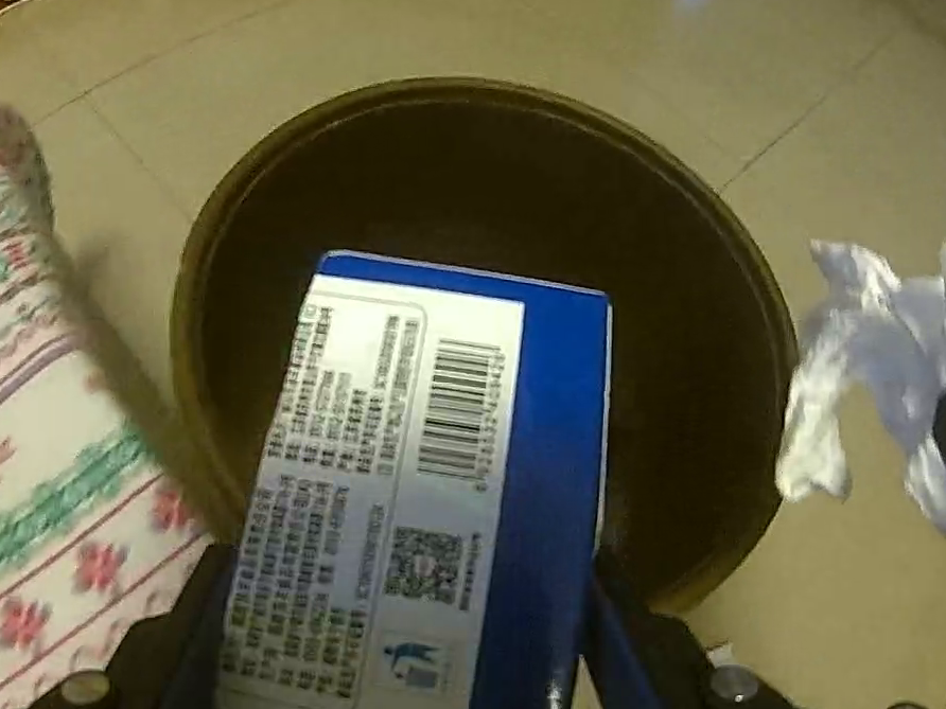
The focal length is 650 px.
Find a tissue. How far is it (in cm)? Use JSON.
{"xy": [903, 367], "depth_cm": 11.3}
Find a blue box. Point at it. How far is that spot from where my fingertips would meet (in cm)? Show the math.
Where the fingertips would meet: pixel (403, 566), depth ~ 13.1 cm
Blue box: pixel (425, 515), depth ~ 10.0 cm
Forward = object depth - fingertip depth = 10.0 - 13.1 = -3.1 cm
Right of the fingertips ~ 0.3 cm
Down from the fingertips ~ -1.6 cm
Distance = sqrt(forward**2 + right**2 + down**2) = sqrt((-3.1)**2 + 0.3**2 + (-1.6)**2) = 3.5 cm
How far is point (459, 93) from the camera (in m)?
0.286
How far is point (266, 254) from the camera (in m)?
0.271
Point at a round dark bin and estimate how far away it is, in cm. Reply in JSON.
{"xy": [712, 240], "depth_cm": 27.8}
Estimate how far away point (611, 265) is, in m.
0.339
